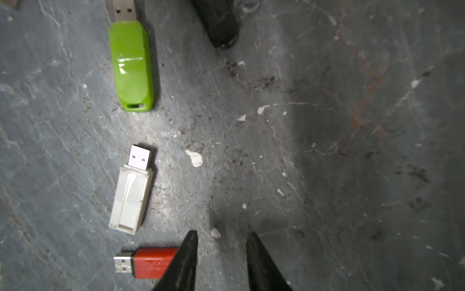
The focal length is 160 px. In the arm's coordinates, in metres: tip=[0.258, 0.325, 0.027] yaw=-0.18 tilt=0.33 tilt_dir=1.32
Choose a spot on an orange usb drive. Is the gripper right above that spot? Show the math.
Orange usb drive: at (147, 263)
Spot straight below the gripper: (224, 219)
Gap right in the picture ≈ -0.052 m
Gap up in the picture ≈ -0.026 m
Picture right, in the arm's axes = (cos(yaw), sin(yaw)) = (cos(-0.18), sin(-0.18)) = (0.984, -0.179)
Picture up, in the arm's axes = (-sin(yaw), cos(yaw)) = (0.179, 0.984)
Move = gap right × picture right + gap up × picture up = -0.052 × (0.984, -0.179) + (-0.026) × (0.179, 0.984) = (-0.056, -0.016) m
Target = tip + move = (0.258, 0.325) + (-0.056, -0.016) = (0.202, 0.309) m
Distance to move = √((-0.056)² + (-0.016)²) = 0.058 m
Lined up (within 0.02 m)? 0.058 ≥ 0.02, so no
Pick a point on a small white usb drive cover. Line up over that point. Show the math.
Small white usb drive cover: at (134, 179)
Spot straight below the gripper: (224, 219)
Gap right in the picture ≈ -0.056 m
Gap up in the picture ≈ 0.029 m
Picture right, in the arm's axes = (cos(yaw), sin(yaw)) = (cos(-0.18), sin(-0.18)) = (0.984, -0.179)
Picture up, in the arm's axes = (-sin(yaw), cos(yaw)) = (0.179, 0.984)
Move = gap right × picture right + gap up × picture up = -0.056 × (0.984, -0.179) + 0.029 × (0.179, 0.984) = (-0.050, 0.039) m
Target = tip + move = (0.258, 0.325) + (-0.050, 0.039) = (0.208, 0.364) m
Distance to move = √((-0.050)² + 0.039²) = 0.063 m
Lined up before the move (within 0.02 m)? 0.063 ≥ 0.02, so no
